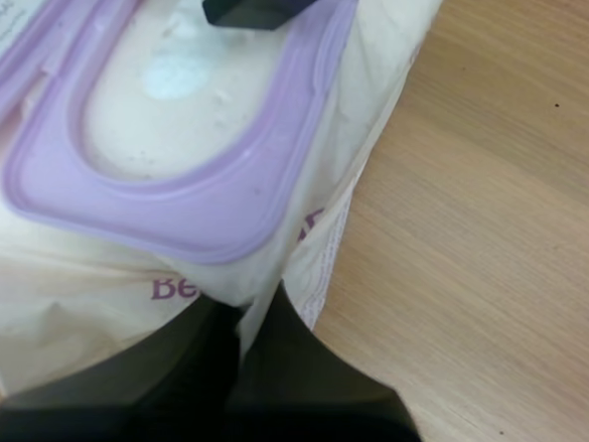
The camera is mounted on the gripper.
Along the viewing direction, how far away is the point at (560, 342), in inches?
Around 5.4 inches.
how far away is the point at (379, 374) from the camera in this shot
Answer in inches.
Roughly 5.1 inches from the viewpoint.
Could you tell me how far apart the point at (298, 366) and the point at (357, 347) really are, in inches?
About 2.6 inches apart.
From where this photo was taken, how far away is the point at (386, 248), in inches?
The point at (386, 248) sits about 5.8 inches away.
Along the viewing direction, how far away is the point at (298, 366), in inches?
It's about 2.8 inches away.
